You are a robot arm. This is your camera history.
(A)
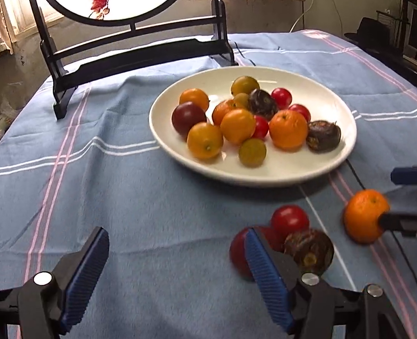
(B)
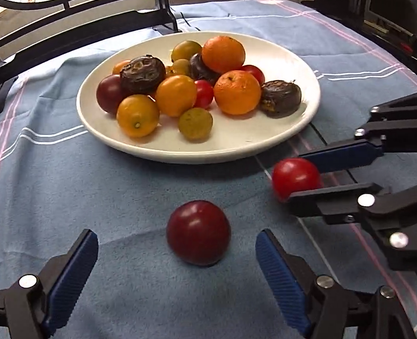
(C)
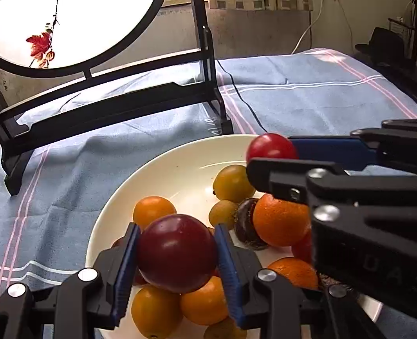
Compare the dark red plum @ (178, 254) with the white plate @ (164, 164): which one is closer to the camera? dark red plum
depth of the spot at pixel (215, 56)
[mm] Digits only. 986
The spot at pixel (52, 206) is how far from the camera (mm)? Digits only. 236
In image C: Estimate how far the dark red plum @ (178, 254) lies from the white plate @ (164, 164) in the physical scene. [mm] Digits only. 169
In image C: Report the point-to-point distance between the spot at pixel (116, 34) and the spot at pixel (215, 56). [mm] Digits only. 806
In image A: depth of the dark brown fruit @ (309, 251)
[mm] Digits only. 150
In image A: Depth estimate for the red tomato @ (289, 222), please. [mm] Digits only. 175
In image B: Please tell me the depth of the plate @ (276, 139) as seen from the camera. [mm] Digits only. 162
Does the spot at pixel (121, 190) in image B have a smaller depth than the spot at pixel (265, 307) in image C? nope
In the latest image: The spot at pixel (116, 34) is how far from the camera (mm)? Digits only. 264
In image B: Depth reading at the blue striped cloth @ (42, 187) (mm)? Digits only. 174
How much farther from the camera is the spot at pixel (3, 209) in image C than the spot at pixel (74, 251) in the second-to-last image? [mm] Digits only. 166
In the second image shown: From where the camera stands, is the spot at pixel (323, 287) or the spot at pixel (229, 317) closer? spot at pixel (323, 287)
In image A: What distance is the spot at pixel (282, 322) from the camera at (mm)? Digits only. 67
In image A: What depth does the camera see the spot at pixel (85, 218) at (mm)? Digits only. 191
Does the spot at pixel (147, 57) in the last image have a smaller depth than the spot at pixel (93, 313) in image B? nope
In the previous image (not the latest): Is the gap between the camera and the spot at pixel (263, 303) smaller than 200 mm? yep
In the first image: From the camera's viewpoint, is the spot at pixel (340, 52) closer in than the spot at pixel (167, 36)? yep
